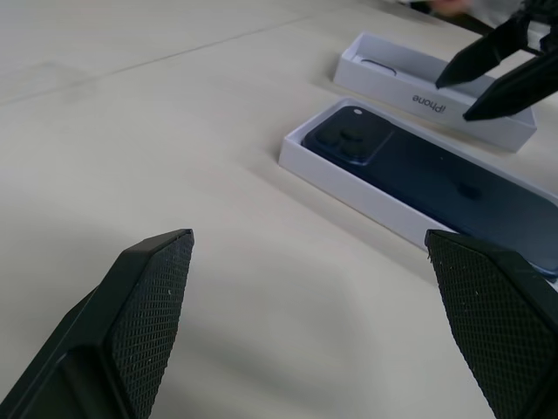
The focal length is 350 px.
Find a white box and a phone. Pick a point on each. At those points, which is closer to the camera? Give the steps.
White box: pixel (407, 67), depth ≈ 35.2 cm
Phone: pixel (485, 207), depth ≈ 20.0 cm
Comparison: 20.0 < 35.2
Answer: phone
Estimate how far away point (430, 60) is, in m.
0.343
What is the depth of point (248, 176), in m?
0.203
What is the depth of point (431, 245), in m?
0.100
